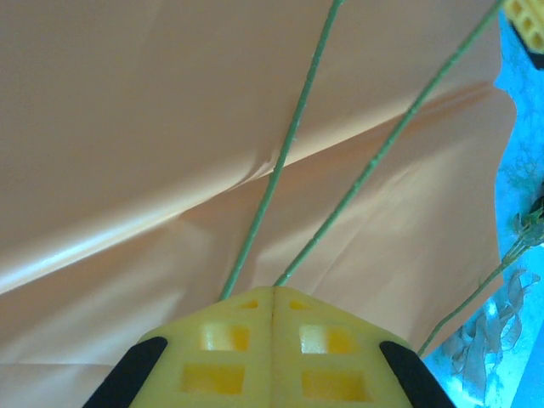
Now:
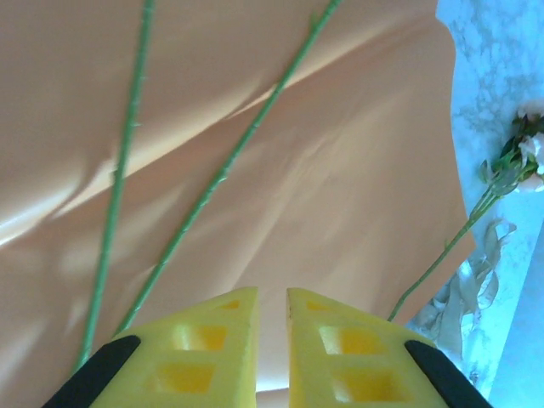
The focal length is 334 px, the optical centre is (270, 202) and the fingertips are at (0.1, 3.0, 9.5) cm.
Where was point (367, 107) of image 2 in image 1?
[434, 153]
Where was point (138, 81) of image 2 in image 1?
[300, 104]
